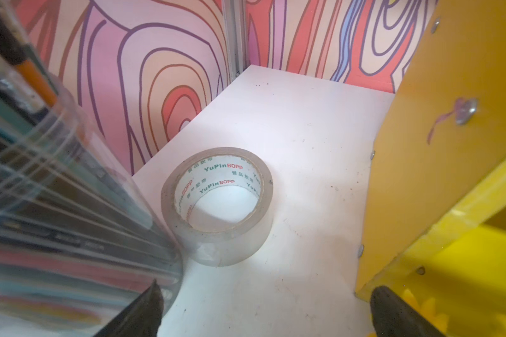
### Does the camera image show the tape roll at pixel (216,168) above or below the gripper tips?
The tape roll at pixel (216,168) appears above the gripper tips in the camera image.

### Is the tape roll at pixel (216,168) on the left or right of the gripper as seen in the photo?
The answer is left.

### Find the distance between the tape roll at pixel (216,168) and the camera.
0.222 m, roughly.

